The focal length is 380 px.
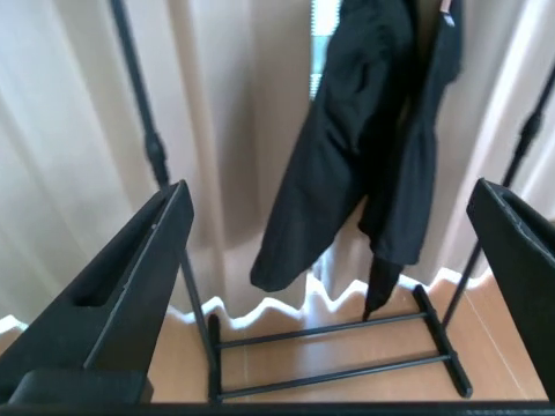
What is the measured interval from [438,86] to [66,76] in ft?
2.08

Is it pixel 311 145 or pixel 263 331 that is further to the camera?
pixel 263 331

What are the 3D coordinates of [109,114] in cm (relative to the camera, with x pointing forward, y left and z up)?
(76.2, 32.7, 18.2)

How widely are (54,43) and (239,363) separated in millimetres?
1006

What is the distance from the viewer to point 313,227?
1.766 feet

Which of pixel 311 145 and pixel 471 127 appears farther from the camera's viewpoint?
pixel 471 127

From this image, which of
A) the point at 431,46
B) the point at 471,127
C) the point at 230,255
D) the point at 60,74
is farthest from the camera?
the point at 230,255

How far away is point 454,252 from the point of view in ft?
4.30

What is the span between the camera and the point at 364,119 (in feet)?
1.58

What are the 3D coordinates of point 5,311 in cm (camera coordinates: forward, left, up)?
(116.9, 80.2, -30.7)

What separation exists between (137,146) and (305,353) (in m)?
0.84

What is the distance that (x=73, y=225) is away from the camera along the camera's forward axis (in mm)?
955

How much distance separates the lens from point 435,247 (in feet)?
4.03

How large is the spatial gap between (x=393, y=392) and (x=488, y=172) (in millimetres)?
715

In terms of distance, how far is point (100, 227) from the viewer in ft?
3.17

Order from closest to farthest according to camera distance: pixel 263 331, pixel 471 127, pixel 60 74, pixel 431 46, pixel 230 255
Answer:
pixel 431 46 → pixel 60 74 → pixel 471 127 → pixel 230 255 → pixel 263 331

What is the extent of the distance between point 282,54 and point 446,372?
1.06m

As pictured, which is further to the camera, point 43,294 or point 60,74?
point 43,294

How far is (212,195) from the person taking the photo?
938mm

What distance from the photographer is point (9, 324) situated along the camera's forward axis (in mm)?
1220

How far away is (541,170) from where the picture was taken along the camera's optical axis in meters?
1.04

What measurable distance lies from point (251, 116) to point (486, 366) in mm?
1065

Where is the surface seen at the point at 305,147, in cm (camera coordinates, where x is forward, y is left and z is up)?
(46.5, -3.6, 7.5)
